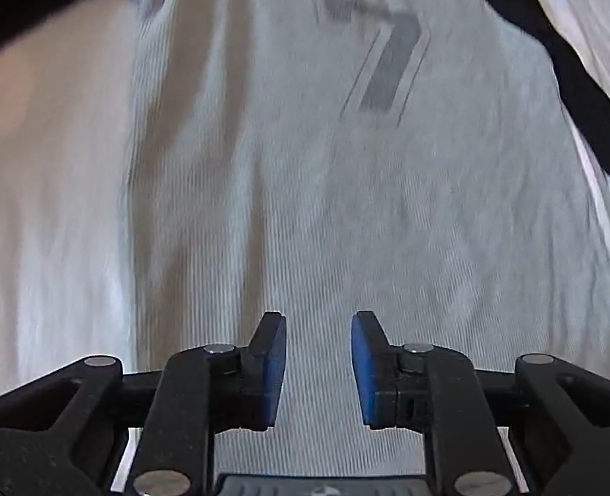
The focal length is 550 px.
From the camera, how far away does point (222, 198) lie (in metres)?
0.274

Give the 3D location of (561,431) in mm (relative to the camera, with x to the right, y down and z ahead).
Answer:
(38, 29, 73)

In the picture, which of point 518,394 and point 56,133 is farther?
point 56,133

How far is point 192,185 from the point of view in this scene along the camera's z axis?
269 mm

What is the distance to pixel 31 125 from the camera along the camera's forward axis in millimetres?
242

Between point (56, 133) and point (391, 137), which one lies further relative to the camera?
point (391, 137)

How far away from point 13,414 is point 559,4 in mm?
637

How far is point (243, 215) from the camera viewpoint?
0.902ft

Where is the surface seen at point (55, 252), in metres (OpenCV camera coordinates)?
(-0.112, 0.004, 0.229)

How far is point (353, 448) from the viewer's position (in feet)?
0.840

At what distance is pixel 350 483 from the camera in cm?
6.6

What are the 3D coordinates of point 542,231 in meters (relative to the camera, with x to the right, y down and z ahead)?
(0.172, -0.010, 0.371)

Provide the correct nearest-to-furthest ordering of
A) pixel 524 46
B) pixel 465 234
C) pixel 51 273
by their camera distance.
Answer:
pixel 51 273 < pixel 465 234 < pixel 524 46

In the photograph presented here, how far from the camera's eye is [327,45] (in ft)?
1.127

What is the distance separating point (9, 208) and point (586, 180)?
421mm

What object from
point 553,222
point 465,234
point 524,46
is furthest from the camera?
point 524,46

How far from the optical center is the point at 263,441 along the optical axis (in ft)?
0.788

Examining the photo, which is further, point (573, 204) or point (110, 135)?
point (573, 204)

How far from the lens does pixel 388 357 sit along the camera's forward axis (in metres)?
0.115

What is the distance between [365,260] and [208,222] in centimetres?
8.7

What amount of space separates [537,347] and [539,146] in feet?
0.555

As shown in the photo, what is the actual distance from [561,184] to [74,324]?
360 mm

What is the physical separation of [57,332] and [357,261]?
157mm
